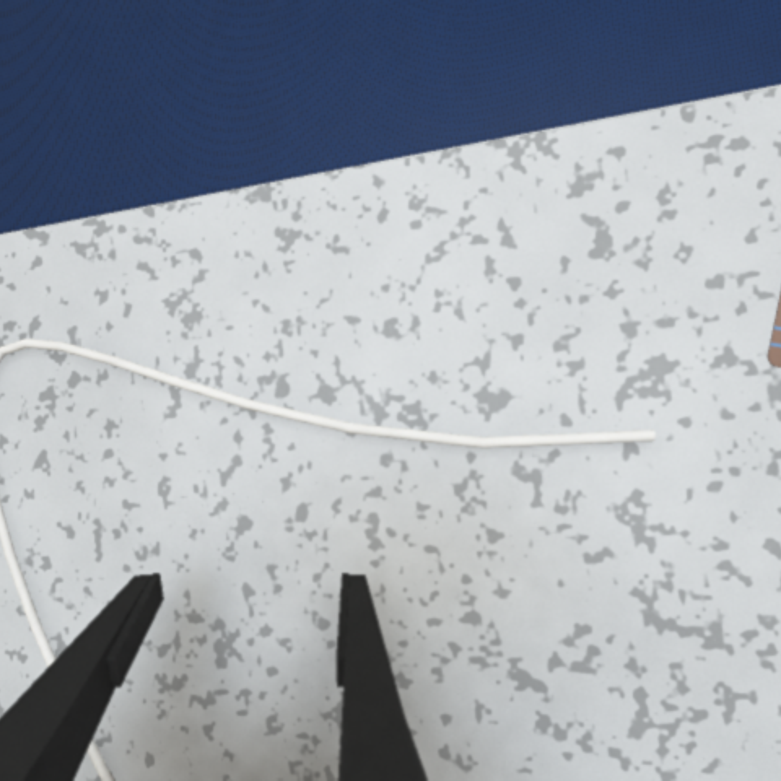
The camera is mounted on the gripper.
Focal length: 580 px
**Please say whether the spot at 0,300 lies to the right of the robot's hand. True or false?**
false

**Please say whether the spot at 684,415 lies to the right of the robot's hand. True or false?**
true

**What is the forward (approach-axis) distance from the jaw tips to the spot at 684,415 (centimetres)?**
Moving straight along its axis, the tool tip reaches the level of the spot at 684,415 after 3 cm.

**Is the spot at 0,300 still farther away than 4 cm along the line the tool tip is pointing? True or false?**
true

